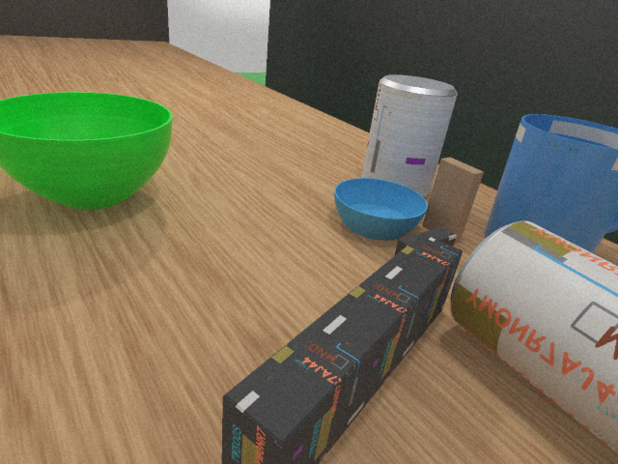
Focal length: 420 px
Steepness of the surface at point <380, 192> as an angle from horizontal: 68°
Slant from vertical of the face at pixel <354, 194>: 25°
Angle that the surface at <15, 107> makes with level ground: 87°
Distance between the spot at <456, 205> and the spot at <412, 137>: 8 centimetres
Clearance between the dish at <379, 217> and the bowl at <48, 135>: 14 centimetres
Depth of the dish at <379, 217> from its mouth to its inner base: 2 centimetres
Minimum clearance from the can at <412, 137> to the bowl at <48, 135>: 19 centimetres
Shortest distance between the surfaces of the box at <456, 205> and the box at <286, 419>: 9 centimetres
